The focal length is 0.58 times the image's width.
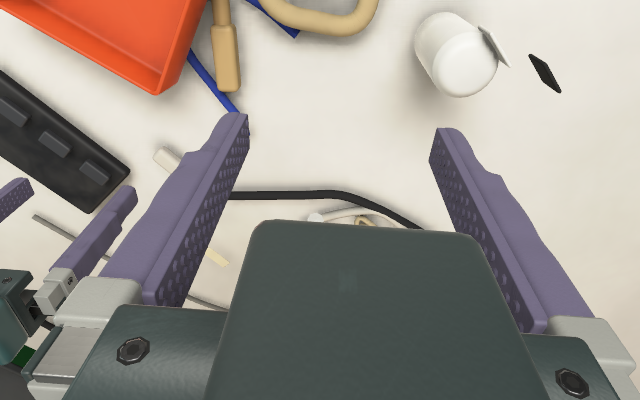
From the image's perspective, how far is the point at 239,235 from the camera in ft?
2.406

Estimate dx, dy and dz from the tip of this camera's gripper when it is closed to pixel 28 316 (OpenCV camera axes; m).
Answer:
(-0.184, 0.097, 0.059)

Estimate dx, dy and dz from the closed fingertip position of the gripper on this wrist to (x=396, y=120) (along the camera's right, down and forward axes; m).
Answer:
(0.109, -0.096, 0.416)

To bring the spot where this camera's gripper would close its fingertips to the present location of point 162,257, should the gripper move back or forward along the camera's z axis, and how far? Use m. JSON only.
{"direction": "back", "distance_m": 0.077}

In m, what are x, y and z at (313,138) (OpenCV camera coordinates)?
(-0.010, -0.099, 0.606)

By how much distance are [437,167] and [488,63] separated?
0.962ft

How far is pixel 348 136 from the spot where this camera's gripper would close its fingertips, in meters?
0.443

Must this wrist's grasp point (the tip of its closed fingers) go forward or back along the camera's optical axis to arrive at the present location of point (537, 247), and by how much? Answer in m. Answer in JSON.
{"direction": "back", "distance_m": 0.067}

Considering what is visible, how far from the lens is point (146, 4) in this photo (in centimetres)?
48.7

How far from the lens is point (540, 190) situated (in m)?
0.643

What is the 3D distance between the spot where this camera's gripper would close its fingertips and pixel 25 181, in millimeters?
300

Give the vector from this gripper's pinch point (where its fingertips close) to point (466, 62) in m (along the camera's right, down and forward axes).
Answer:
(0.142, -0.114, 0.221)

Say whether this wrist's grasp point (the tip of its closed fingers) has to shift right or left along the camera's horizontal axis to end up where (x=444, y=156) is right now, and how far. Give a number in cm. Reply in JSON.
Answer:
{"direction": "right", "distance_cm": 4.0}

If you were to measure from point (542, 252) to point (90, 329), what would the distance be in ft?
0.342

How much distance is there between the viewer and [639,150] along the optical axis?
1.942ft

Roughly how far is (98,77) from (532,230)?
2.084 ft

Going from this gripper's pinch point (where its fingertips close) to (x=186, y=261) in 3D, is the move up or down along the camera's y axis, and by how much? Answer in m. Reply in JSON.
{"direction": "down", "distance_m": 0.043}

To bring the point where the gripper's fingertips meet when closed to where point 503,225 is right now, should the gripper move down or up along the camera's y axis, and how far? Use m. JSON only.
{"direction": "down", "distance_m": 0.035}

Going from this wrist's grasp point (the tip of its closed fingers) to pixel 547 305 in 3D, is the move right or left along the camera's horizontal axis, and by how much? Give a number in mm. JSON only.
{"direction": "right", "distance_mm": 41}

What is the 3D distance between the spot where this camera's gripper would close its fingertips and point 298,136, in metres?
0.448
